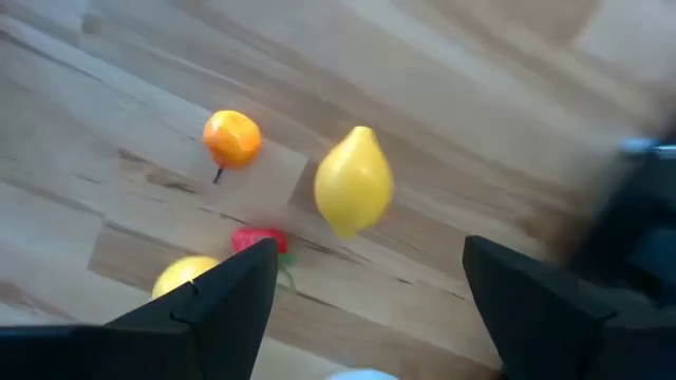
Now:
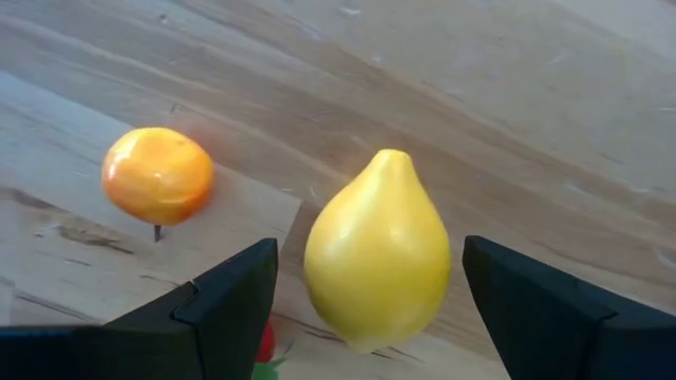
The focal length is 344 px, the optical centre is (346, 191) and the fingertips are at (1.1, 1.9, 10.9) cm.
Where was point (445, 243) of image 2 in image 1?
[389, 176]
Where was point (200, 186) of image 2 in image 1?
[257, 144]
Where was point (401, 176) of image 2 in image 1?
[368, 140]
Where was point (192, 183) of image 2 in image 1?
[251, 142]
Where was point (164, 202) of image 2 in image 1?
[239, 150]
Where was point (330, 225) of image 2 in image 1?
[330, 165]
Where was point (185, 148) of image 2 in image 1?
[249, 122]
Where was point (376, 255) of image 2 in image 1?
[353, 181]
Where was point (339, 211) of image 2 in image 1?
[335, 158]
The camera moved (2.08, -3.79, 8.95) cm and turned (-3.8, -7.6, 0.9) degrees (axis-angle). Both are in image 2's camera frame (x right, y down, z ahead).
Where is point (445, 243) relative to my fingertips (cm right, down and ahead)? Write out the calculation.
In image 1: (389, 176)
Lens distortion: small
With the camera's turn undone = (389, 176) rotated by (3.8, 7.6, -0.9) degrees = (436, 151)
Disparity in y = 151 - 243 = -92 px
Pixels from centre = 151 - 191 = -40 px
Depth = (focal length · move down - pixels from centre · move ahead) / disparity = (344 · (-3.79) - (-40) · 8.95) / (-92) = (-1303.76 - (-358)) / (-92) = -945.76 / (-92) = 10.3 cm
Right of the camera = (x - centre x) · depth / focal length = (445 - 346) · 10.3 / 344 = 3.0 cm
Down from the camera = (y - centre y) · depth / focal length = (243 - 191) · 10.3 / 344 = 1.6 cm
From the fingertips = (right, down, depth) - fingertips = (3.0, 1.6, 10.3) - (1.1, 1.9, 10.9) = (1.9, -0.3, -0.6) cm
Is that point where the fingertips would close? yes
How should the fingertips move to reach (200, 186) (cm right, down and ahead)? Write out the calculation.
In image 1: (257, 144)
Lens distortion: small
With the camera's turn undone = (257, 144) rotated by (3.8, 7.6, -0.9) degrees = (303, 123)
Disparity in x = 303 - 200 = 103 px
Pixels from centre = 303 - 346 = -43 px
Depth = (focal length · move right - pixels from centre · move ahead) / disparity = (344 · 2.08 - (-43) · 8.95) / 103 = (715.52 - (-384.85)) / 103 = 1100.37 / 103 = 10.7 cm
Right of the camera = (x - centre x) · depth / focal length = (200 - 346) · 10.7 / 344 = -4.5 cm
Down from the camera = (y - centre y) · depth / focal length = (186 - 191) · 10.7 / 344 = -0.2 cm
From the fingertips = (right, down, depth) - fingertips = (-4.5, -0.2, 10.7) - (1.1, 1.9, 10.9) = (-5.6, -2.1, -0.2) cm
Is that point where the fingertips would close? no
